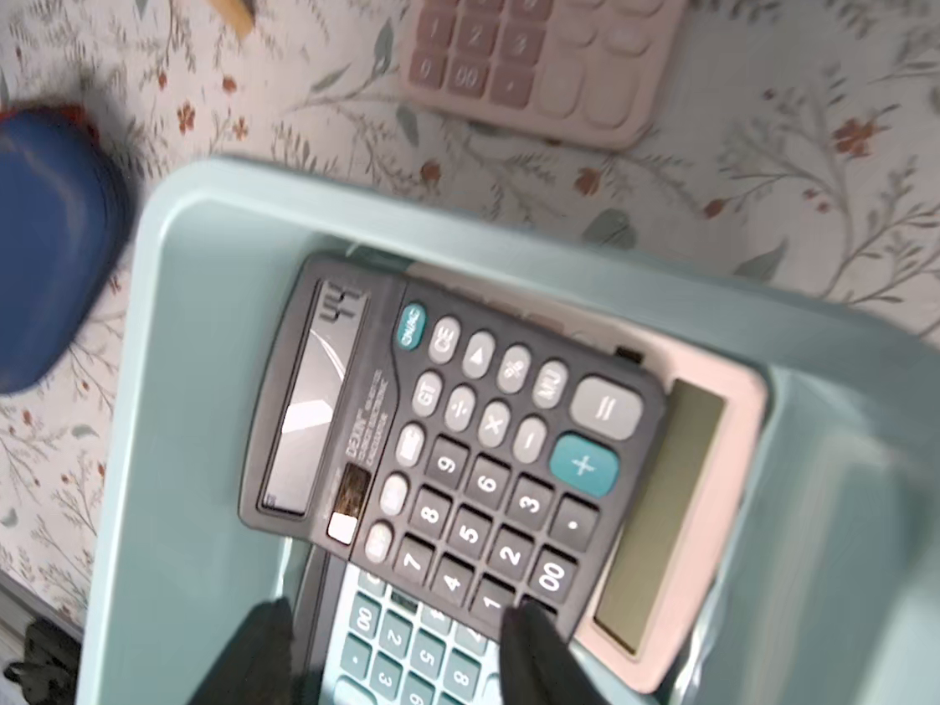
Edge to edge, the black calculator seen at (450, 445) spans 15 centimetres.
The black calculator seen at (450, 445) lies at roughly 22 centimetres from the camera.
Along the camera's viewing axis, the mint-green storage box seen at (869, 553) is 12 centimetres out.
